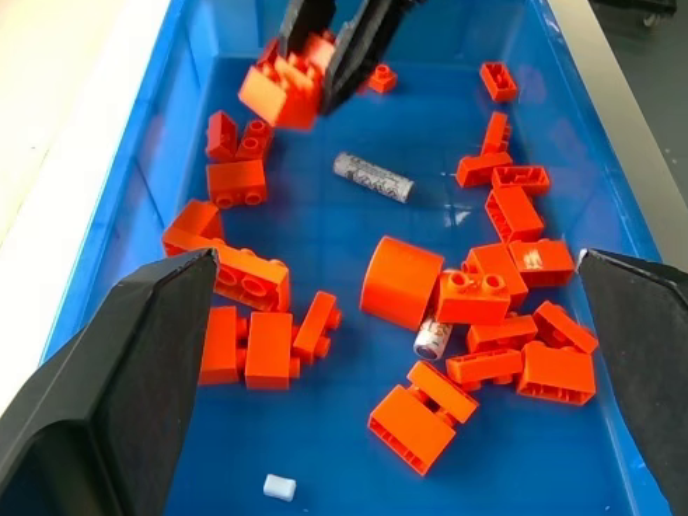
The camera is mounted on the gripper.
Between the spot at (171, 96) and the spot at (451, 94), the greater distance from the camera belongs to the spot at (451, 94).
The spot at (650, 447) has a depth from the camera of 8 centimeters.
The camera sees the spot at (69, 112) at a depth of 33 centimeters.
Seen from the camera, the spot at (9, 255) lies at a depth of 27 centimeters.
The estimated distance from the spot at (240, 226) to the spot at (650, 447) is 23 centimeters.
The spot at (356, 220) appears at a camera distance of 28 centimeters.
